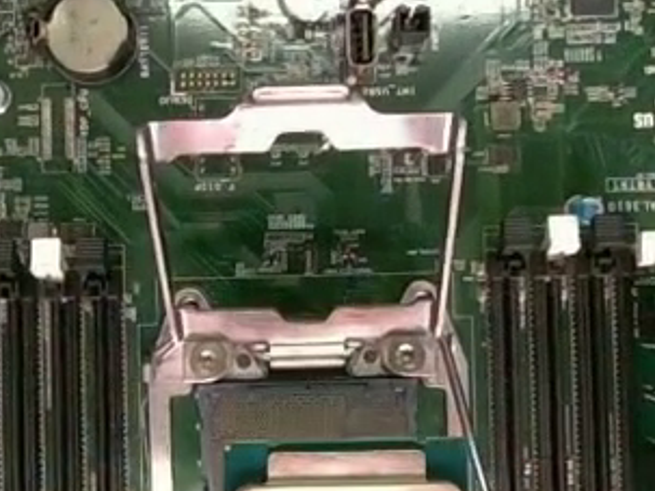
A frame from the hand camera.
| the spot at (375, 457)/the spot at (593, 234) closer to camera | The spot at (375, 457) |
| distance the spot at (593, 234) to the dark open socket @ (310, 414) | 3.0 in |
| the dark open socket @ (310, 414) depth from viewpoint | 7.9 in |
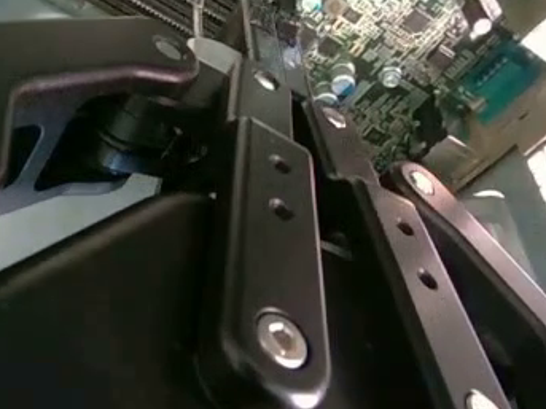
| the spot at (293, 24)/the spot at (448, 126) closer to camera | The spot at (293, 24) |
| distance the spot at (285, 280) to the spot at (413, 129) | 6.9 in |
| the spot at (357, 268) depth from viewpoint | 4.0 in |
